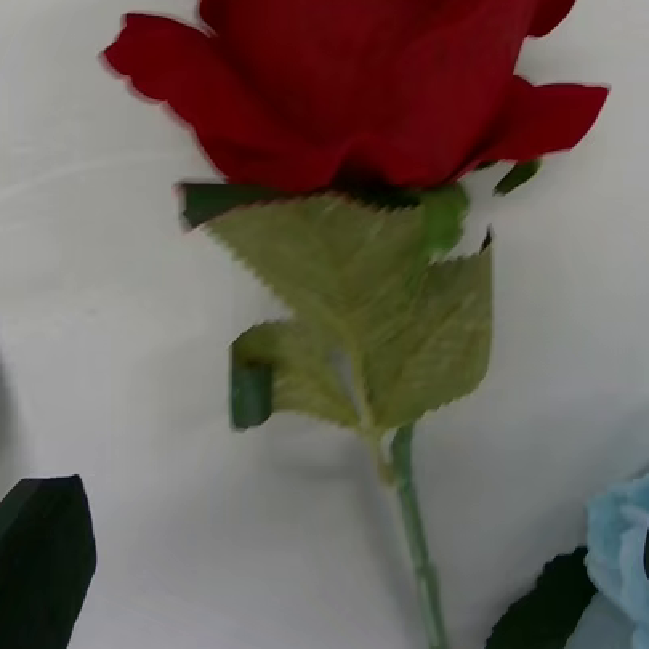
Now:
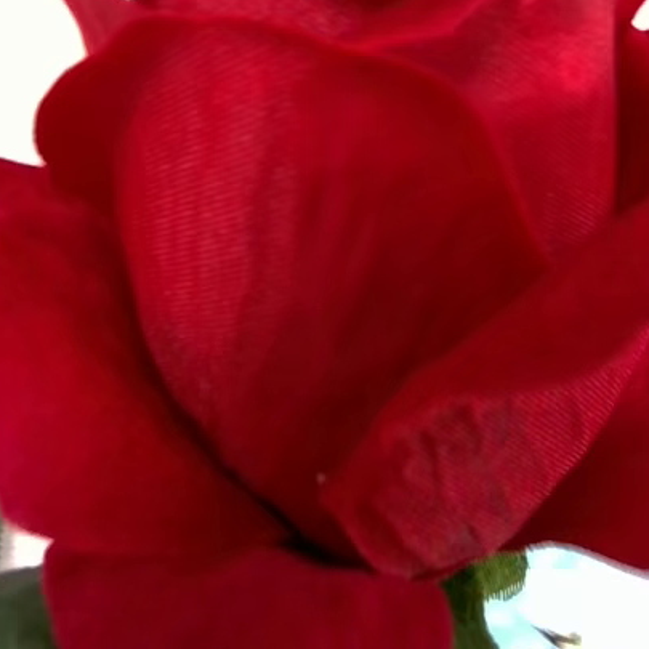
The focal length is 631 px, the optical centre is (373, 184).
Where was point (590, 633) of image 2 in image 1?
out of view
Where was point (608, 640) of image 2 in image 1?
out of view
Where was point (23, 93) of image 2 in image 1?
out of view
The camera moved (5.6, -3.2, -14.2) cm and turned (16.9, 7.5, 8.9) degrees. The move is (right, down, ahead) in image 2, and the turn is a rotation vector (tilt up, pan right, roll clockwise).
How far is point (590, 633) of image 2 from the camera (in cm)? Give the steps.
Match in image 1: out of view, so can't triangulate
Depth ~ 34.1 cm
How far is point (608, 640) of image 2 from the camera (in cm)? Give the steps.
Match in image 1: out of view, so can't triangulate
Depth ~ 34.4 cm
